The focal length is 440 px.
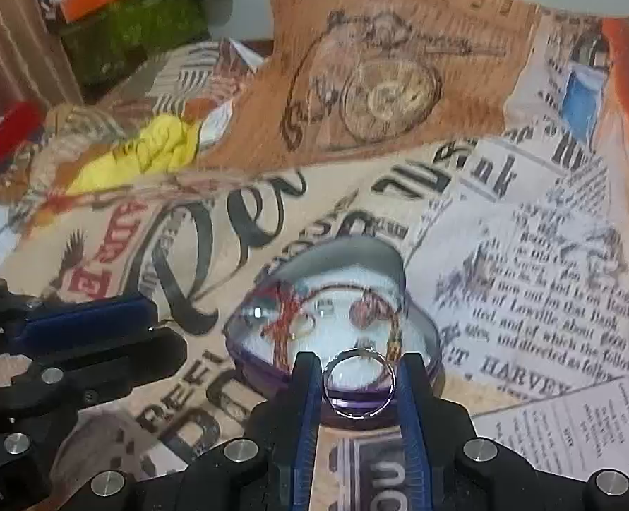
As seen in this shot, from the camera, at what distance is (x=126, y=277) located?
30.6 cm

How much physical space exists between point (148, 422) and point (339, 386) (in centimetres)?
10.9

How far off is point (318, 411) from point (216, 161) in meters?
0.539

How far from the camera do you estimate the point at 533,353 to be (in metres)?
0.201

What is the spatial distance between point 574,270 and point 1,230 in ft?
2.874

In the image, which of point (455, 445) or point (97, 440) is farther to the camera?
point (97, 440)

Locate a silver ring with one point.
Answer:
[359, 384]

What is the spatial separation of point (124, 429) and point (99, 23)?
1567 mm

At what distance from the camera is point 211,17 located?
1.627 m

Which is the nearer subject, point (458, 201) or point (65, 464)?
point (65, 464)

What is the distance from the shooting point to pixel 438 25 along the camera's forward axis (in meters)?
0.518

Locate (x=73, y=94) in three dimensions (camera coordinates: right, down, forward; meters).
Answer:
(-1.056, -0.690, 1.595)

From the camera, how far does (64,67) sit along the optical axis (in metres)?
1.512

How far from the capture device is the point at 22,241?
0.373m

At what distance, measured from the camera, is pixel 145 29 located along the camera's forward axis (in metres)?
1.365

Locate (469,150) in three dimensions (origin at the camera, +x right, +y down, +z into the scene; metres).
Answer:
(0.124, -0.085, 0.330)

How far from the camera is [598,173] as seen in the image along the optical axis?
32.1 cm

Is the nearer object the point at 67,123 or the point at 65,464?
the point at 65,464

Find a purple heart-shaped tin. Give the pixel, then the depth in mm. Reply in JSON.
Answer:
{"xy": [423, 324], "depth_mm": 196}
